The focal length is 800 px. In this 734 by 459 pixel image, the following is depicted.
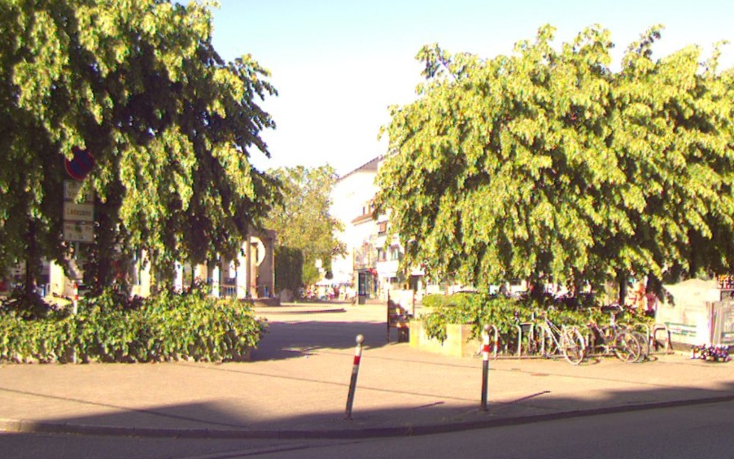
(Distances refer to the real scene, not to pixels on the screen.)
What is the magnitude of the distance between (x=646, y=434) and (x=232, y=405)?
15.1ft

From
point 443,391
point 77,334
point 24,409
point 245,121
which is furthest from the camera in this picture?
point 245,121

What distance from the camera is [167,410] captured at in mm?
9096

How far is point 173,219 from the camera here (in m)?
14.2

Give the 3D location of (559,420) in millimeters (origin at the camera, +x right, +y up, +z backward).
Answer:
(2257, -2172, -9599)

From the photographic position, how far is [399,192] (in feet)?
61.8

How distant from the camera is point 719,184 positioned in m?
20.3

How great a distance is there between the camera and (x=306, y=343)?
56.0ft

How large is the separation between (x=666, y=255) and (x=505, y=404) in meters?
14.2

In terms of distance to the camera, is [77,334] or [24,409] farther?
[77,334]

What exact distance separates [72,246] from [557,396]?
901 centimetres

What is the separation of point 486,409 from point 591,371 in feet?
15.4

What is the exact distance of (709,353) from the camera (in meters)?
17.6

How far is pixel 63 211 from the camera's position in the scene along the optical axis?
13.6 metres

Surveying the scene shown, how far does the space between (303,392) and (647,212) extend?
37.0 ft

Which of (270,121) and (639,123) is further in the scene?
(639,123)

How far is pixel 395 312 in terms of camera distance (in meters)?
19.4

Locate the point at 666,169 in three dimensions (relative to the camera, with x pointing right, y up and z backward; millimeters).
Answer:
(6440, 1213, -18047)

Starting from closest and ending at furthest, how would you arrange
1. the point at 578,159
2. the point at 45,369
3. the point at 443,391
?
the point at 443,391 → the point at 45,369 → the point at 578,159

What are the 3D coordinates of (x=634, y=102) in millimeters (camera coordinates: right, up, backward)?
(5640, 2578, -17779)

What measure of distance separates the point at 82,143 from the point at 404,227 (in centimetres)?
718

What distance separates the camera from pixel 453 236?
57.0 feet

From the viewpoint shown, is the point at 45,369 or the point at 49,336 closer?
the point at 45,369
